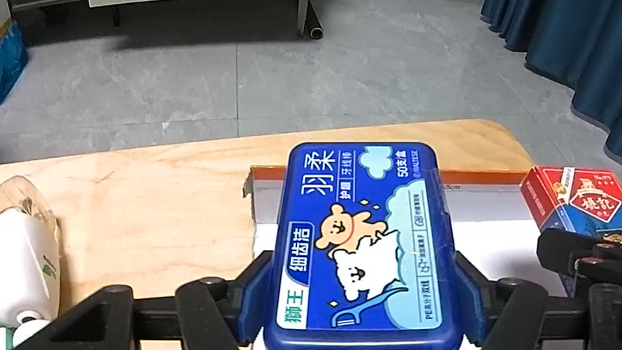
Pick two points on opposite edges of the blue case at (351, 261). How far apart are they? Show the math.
Actual size ≈ 5.6 cm
Endpoints: (273, 262), (454, 261)
Apparent size = √((454 - 273)² + (262 - 261)²) = 181 px
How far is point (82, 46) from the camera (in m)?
1.083
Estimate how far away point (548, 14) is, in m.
1.237
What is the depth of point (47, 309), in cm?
16.7
